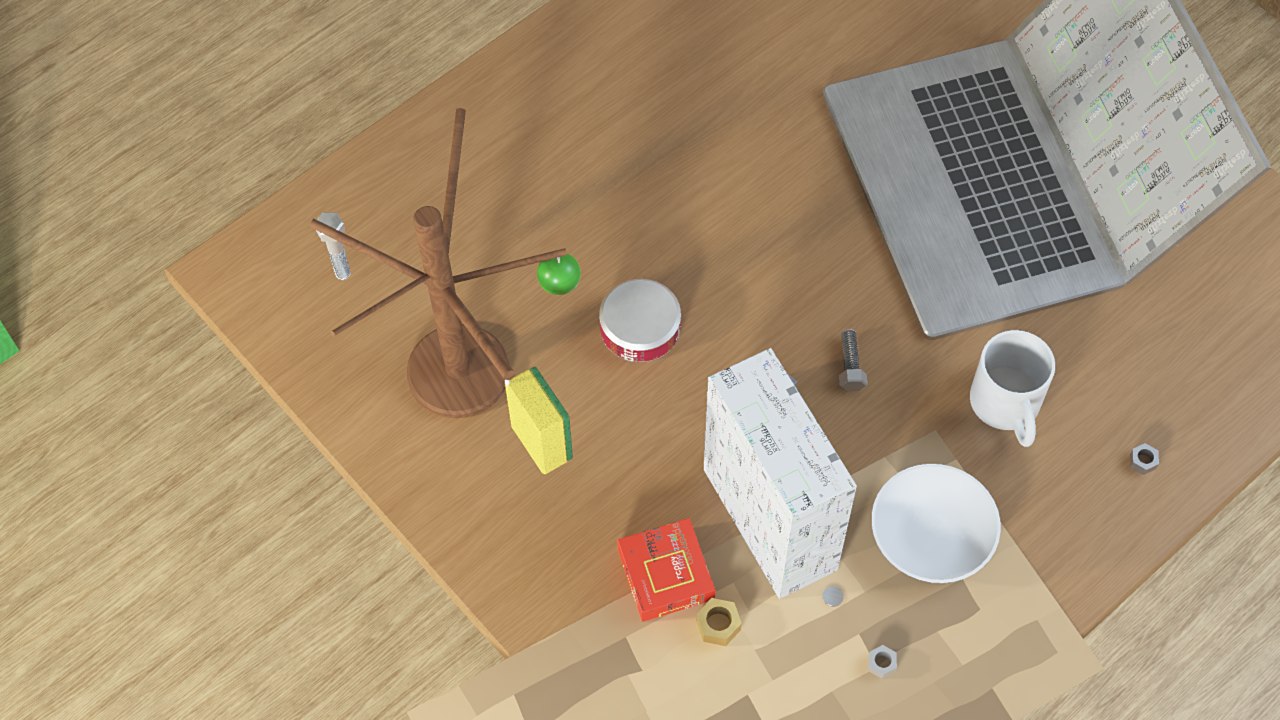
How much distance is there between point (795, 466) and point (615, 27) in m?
0.703

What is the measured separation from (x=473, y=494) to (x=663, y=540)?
20.3cm

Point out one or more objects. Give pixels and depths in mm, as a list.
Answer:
- bolt (335, 244): 1862 mm
- ball (559, 275): 1836 mm

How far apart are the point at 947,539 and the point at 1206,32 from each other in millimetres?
1530

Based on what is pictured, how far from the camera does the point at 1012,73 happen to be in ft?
7.045

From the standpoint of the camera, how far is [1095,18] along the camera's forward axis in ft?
6.770

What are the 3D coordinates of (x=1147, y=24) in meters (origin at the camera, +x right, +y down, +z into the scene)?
(0.534, -0.353, 2.006)

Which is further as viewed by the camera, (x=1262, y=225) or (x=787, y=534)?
(x=1262, y=225)

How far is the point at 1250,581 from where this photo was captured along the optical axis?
266.2cm

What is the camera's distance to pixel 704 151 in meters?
2.116

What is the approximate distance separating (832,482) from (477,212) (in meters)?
0.583

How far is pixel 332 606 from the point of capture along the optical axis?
8.716 feet

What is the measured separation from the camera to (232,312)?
202.7 centimetres

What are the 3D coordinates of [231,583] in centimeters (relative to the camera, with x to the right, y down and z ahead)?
(-57.3, 31.3, 267.4)

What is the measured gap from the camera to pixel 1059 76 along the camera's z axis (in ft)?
6.898

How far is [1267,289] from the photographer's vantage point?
6.657 feet

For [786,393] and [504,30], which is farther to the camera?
[504,30]

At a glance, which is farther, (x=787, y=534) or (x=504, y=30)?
(x=504, y=30)
